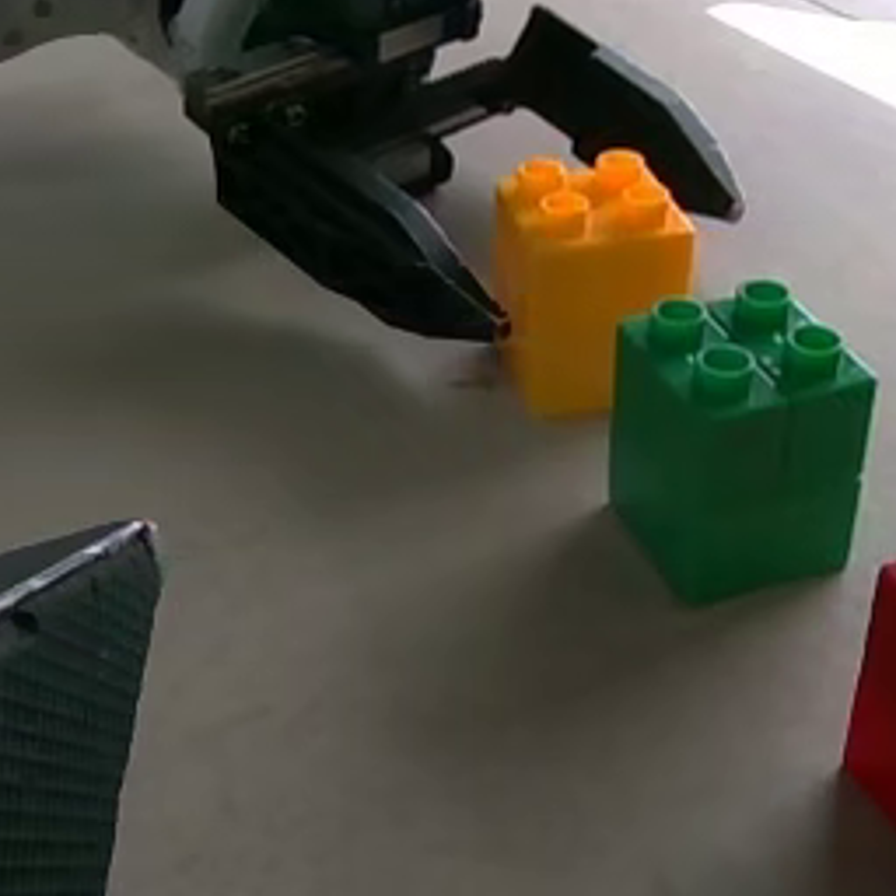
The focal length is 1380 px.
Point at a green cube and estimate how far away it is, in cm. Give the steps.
Pixel: (743, 404)
Edge pixels: (731, 592), (751, 284)
Apparent span = √((751 − 731)² + (592 − 284)²) = 309 px
True span ≈ 5.0 cm
Distance = focal length × true span ÷ apparent span = 1380 × 5.0 ÷ 309 = 22.3 cm
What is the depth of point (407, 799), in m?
0.186
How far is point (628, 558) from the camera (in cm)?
23.0
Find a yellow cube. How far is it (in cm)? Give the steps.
Pixel: (589, 246)
Edge pixels: (595, 162), (595, 411)
Apparent span = 411 − 162 = 249 px
True span ≈ 4.7 cm
Distance = focal length × true span ÷ apparent span = 1380 × 4.7 ÷ 249 = 26.0 cm
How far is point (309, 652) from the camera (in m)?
0.210
